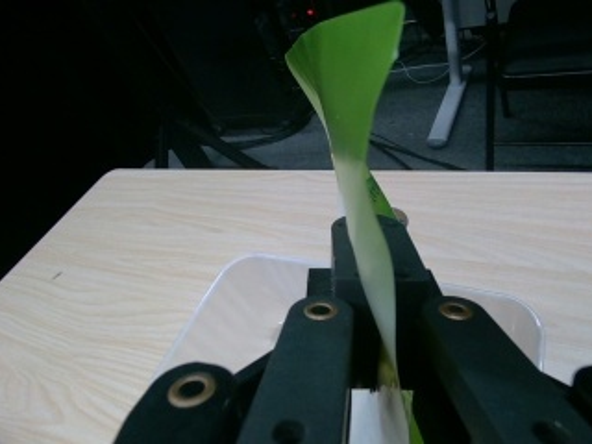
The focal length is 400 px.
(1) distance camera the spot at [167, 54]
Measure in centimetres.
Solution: 157.8 cm
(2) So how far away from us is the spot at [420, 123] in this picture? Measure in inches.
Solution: 61.8 in
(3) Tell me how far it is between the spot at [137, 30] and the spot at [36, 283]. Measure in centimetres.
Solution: 116.0 cm
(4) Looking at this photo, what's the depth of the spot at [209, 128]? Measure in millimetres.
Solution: 1868 mm
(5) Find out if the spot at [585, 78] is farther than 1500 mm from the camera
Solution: no
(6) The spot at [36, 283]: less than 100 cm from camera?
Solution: yes
